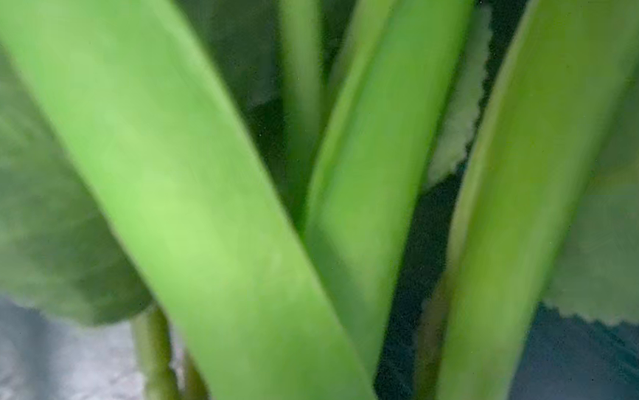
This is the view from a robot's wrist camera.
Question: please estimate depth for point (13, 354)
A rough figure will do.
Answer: 0.09 m.

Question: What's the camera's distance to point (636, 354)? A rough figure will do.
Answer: 0.09 m.

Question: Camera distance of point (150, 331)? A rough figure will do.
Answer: 0.07 m.

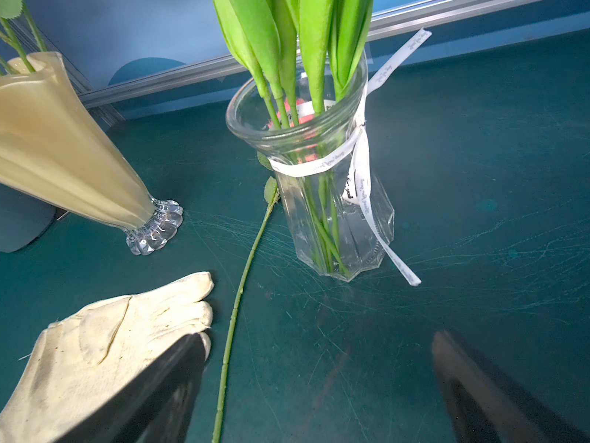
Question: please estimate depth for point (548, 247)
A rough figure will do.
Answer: 0.22 m.

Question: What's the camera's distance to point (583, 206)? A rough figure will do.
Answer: 0.22 m.

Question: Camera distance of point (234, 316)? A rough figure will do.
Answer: 0.29 m.

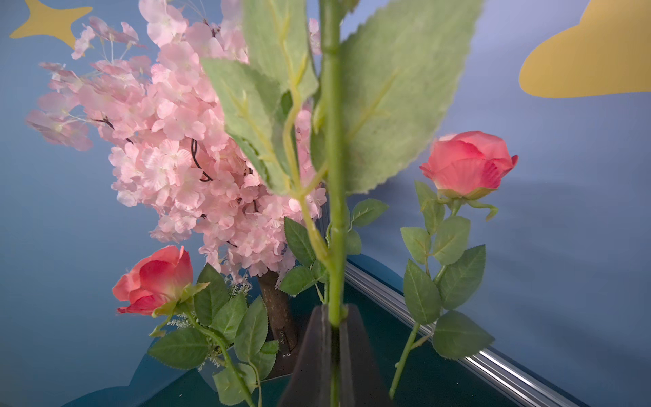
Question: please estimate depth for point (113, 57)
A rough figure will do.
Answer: 0.30 m.

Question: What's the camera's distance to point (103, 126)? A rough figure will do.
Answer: 0.29 m.

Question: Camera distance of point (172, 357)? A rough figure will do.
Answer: 0.21 m.

